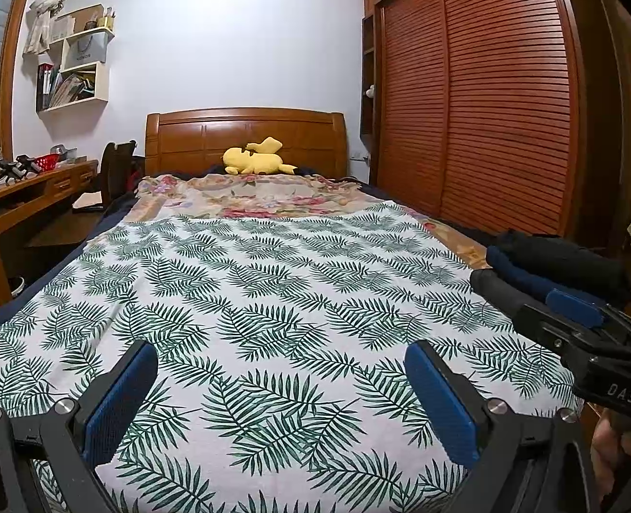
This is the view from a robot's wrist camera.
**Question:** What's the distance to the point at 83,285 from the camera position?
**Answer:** Around 53.0cm.

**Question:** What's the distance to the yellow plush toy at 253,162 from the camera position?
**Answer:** Around 173.3cm.

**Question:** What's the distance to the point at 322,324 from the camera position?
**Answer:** Around 51.2cm.

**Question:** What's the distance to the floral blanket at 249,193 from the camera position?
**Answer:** Around 152.2cm.

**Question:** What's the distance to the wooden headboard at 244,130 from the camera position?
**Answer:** Around 186.1cm.

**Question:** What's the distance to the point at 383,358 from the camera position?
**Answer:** Around 43.0cm.

